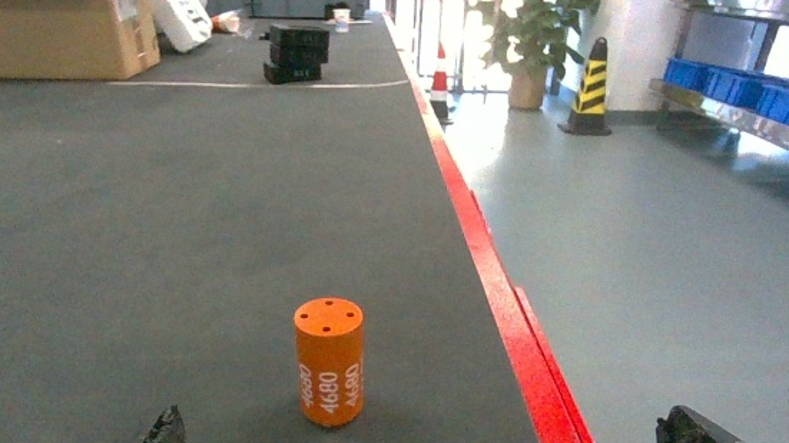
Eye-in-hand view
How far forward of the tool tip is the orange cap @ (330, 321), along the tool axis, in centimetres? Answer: 23.1 centimetres or so.
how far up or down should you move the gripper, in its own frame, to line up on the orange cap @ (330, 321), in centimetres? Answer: Shift 12.5 centimetres down.
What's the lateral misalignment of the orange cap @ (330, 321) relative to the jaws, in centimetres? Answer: Probably 3.4 centimetres to the left.
